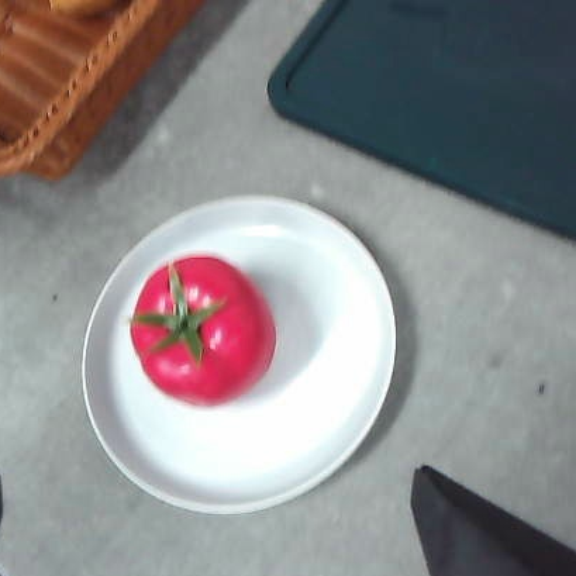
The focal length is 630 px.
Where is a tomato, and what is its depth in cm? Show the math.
Location: (203, 337)
Edges: (169, 264), (235, 396)
Apparent span = √((235 - 169)² + (396 - 264)²) = 148 px
Real span ≈ 7.7 cm
Distance from the camera = focal length × real span / apparent span = 630 × 7.7 / 148 = 32.8 cm
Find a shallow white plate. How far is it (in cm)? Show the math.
Location: (247, 454)
Edges: (239, 197), (239, 511)
Apparent span = 511 - 197 = 314 px
Real span ≈ 18.6 cm
Distance from the camera = focal length × real span / apparent span = 630 × 18.6 / 314 = 37.3 cm
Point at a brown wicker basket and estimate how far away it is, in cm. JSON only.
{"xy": [13, 83], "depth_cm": 50.3}
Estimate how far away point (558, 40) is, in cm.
36.8
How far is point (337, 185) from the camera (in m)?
0.39
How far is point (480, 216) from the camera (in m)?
0.35
